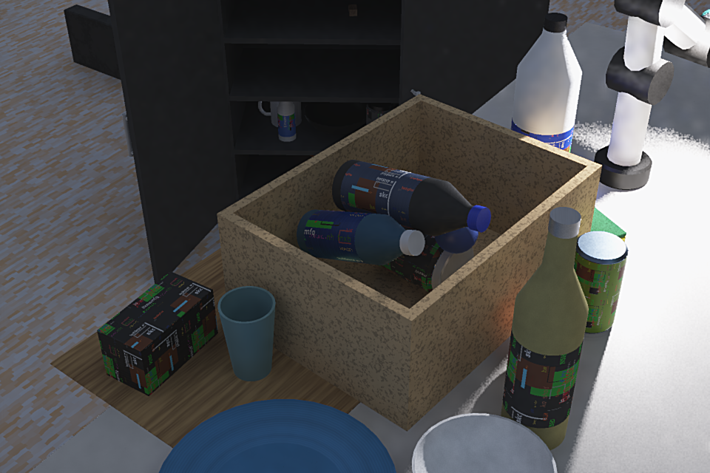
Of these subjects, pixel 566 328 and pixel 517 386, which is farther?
pixel 517 386

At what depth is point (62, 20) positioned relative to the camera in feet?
12.804

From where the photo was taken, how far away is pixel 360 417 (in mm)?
1129

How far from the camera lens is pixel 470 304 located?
1.106 meters

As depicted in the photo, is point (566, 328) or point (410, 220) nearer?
point (566, 328)

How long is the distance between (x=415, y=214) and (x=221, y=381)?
312 millimetres

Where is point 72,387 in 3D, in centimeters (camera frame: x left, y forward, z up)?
(65.9, 224.2, -35.3)

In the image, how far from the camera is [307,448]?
3.556 ft

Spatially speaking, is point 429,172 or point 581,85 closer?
point 429,172

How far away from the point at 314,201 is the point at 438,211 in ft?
0.699

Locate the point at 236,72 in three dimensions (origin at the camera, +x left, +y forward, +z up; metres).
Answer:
(0.339, 2.746, 0.470)

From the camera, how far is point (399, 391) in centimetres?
108.2

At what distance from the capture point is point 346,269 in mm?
1346

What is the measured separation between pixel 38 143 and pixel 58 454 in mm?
2228

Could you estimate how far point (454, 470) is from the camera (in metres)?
1.060

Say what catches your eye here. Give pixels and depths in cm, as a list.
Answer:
- can (600, 276): 118.3 cm
- bottle (406, 199): 116.2 cm

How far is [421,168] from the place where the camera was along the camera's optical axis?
1.458m

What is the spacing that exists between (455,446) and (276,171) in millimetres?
1962
